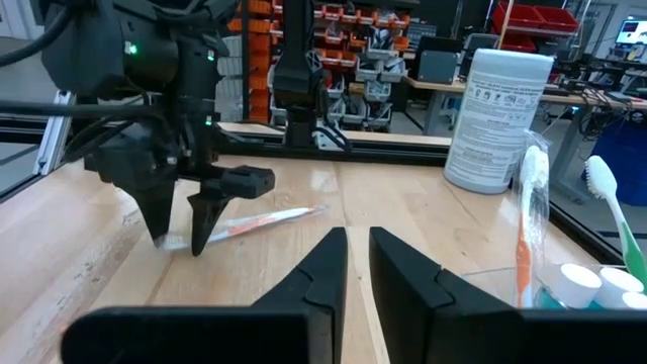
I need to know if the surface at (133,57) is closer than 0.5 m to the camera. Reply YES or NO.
YES
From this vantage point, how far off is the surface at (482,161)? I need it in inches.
20.0
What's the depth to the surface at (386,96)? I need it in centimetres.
212.9
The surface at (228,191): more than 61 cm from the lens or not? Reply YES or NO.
NO
